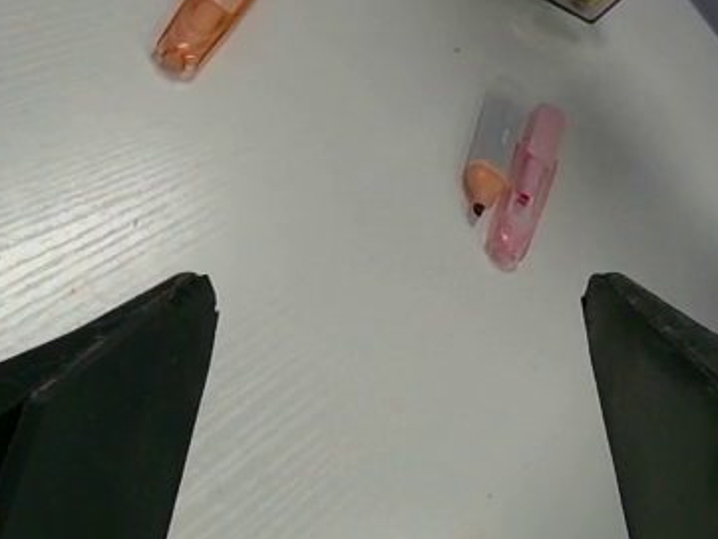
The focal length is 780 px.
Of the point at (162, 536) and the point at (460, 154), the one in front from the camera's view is the point at (162, 536).
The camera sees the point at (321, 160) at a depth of 36.4 centimetres.
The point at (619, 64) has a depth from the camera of 52.9 centimetres.
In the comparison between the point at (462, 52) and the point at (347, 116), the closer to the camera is the point at (347, 116).
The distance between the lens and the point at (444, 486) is 32.7 centimetres.
